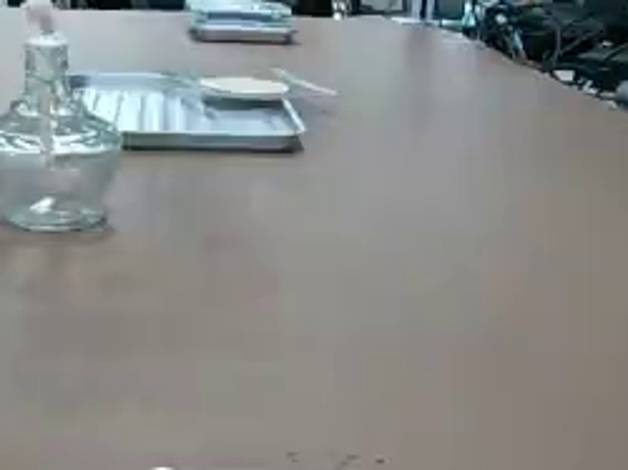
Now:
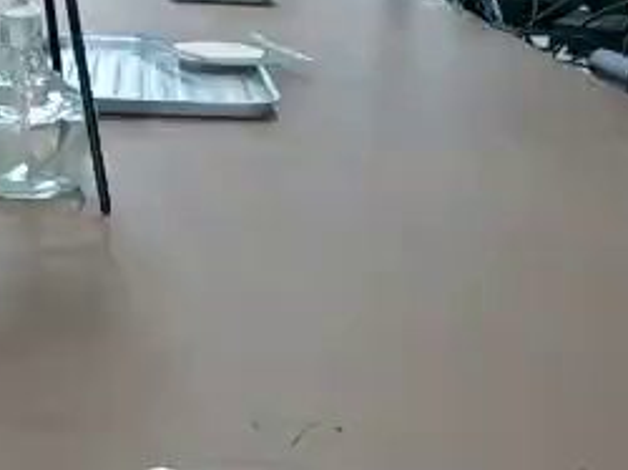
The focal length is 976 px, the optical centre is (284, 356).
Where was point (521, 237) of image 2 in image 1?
[557, 264]
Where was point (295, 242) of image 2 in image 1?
[326, 271]
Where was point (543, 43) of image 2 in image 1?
[568, 78]
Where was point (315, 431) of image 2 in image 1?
[354, 460]
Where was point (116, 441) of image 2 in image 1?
out of view
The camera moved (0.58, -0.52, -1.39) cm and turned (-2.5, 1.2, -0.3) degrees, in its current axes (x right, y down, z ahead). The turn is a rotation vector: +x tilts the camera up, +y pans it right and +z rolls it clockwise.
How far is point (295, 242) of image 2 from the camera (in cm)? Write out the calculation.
In image 1: (326, 271)
Lens distortion: small
Without the rotation = (326, 271) rotated by (2.5, -1.2, 0.3) degrees = (306, 228)
Shift in y = 228 − 242 = -14 px
Pixels from centre = 228 − 356 = -128 px
Depth = (focal length × move down − pixels from centre × move ahead) / shift = (976 × (-0.52) − (-128) × (-1.39)) / (-14) = (-507.52 − 177.92) / (-14) = -685.44 / (-14) = 49.0 cm
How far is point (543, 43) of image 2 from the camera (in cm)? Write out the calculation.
In image 1: (568, 78)
Lens distortion: small
Without the rotation = (568, 78) rotated by (2.5, -1.2, 0.3) degrees = (551, 35)
Shift in x = 551 − 543 = 8 px, too small to triangulate
Estimated depth ≈ 124.8 cm
